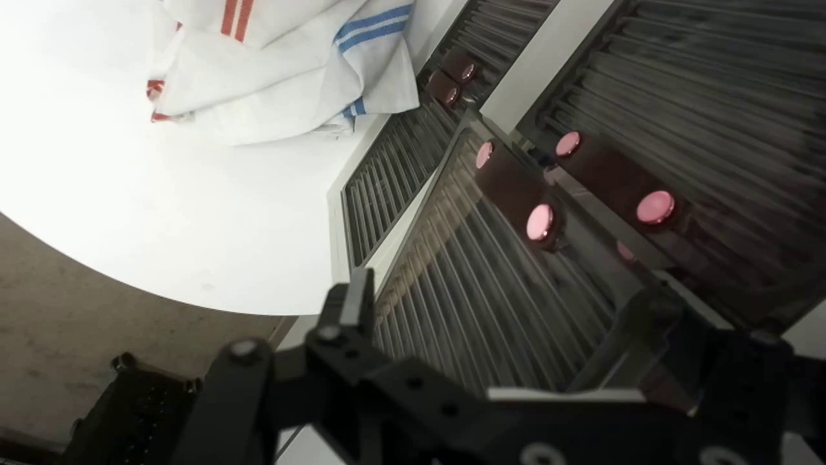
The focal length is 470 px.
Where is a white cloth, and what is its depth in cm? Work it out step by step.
Pixel: (328, 75)
Endpoints: (151, 79), (411, 66)
Span in pixels = √((411 - 151)² + (79 - 66)²) = 260 px
Physical span ≈ 28.3 cm
Distance = focal length · physical span / span in pixels = 470 · 28.3 / 260 = 51.2 cm
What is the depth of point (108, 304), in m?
1.541
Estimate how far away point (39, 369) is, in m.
1.644
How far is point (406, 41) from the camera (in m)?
0.559
